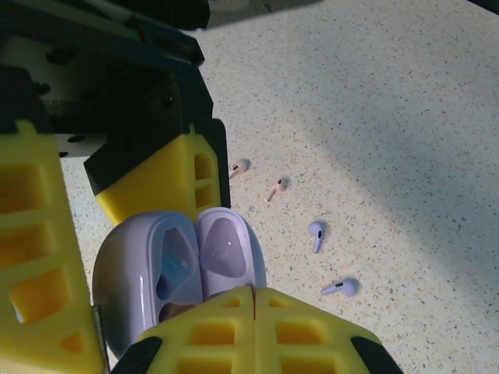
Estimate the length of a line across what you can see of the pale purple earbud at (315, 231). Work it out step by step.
Actual size ≈ 2.6 cm
Edge pixels: (314, 222), (319, 247)
Apparent size = √((319 - 314)² + (247 - 222)²) = 25 px
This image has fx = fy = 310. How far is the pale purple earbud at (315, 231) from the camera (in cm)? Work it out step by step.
Distance = focal length × actual size / apparent size = 310 × 2.6 / 25 = 32.2 cm
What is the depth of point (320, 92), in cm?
40.9
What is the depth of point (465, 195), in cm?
31.5
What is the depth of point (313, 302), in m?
0.302
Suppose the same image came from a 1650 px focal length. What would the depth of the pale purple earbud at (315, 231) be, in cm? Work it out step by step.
Distance = focal length × actual size / apparent size = 1650 × 2.6 / 25 = 171.6 cm
